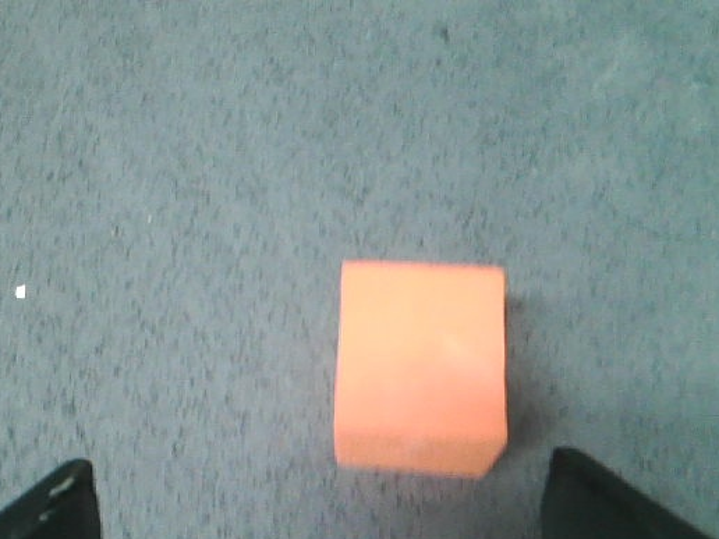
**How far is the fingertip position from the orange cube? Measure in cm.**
12.5 centimetres.

